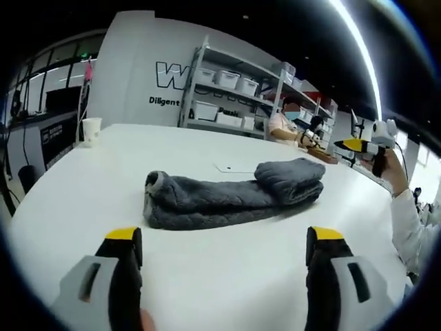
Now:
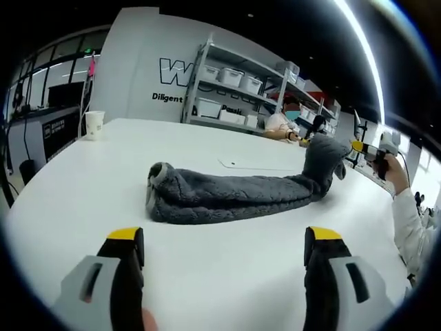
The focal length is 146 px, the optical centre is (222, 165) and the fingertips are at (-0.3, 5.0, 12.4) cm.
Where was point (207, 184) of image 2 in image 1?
[202, 191]
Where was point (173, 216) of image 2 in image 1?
[170, 223]
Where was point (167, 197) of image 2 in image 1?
[163, 205]
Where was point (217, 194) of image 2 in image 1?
[212, 200]
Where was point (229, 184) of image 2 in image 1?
[223, 190]
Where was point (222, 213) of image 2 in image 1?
[217, 219]
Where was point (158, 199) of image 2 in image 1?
[155, 207]
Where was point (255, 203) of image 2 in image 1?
[249, 208]
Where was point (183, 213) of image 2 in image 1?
[179, 220]
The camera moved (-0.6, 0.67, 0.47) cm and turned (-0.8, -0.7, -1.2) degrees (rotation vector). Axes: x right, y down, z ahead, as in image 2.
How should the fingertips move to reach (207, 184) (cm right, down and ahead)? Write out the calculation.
Match in image 1: (202, 191)
Lens distortion: small
Without the rotation = (202, 191) rotated by (0.8, 0.7, 1.2) degrees = (203, 188)
Parallax in x = 203 - 207 = -4 px, too small to triangulate
Estimated depth ~ 19.0 cm
Right of the camera = (x - centre x) * depth / focal length = (207 - 222) * 19.0 / 146 = -2.0 cm
Down from the camera = (y - centre y) * depth / focal length = (184 - 165) * 19.0 / 146 = 2.5 cm
Offset = (right, down, depth) - fingertips = (-2.0, 2.5, 19.0) - (-0.3, 5.0, 12.4) = (-1.7, -2.5, 6.6) cm
Between the fingers? no
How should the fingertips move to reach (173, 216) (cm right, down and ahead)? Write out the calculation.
Match in image 1: (170, 223)
Lens distortion: small
Without the rotation = (170, 223) rotated by (0.8, 0.7, 1.2) degrees = (171, 219)
Parallax in y = 219 - 216 = 3 px, too small to triangulate
Estimated depth ~ 15.9 cm
Right of the camera ~ -5.8 cm
Down from the camera ~ 6.2 cm
Offset = (right, down, depth) - fingertips = (-5.8, 6.2, 15.9) - (-0.3, 5.0, 12.4) = (-5.5, 1.2, 3.5) cm
Between the fingers? no
